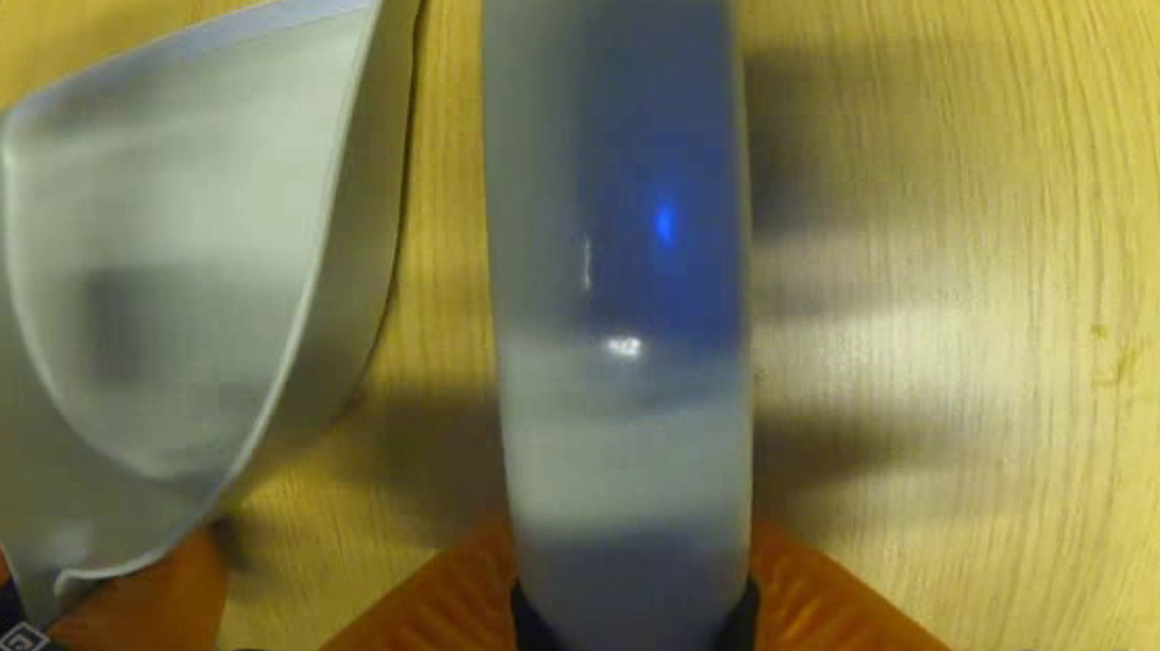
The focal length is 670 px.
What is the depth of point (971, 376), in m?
0.124
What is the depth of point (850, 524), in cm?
13.0
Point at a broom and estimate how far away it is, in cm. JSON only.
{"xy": [614, 253], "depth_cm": 8.4}
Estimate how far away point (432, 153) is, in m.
0.142
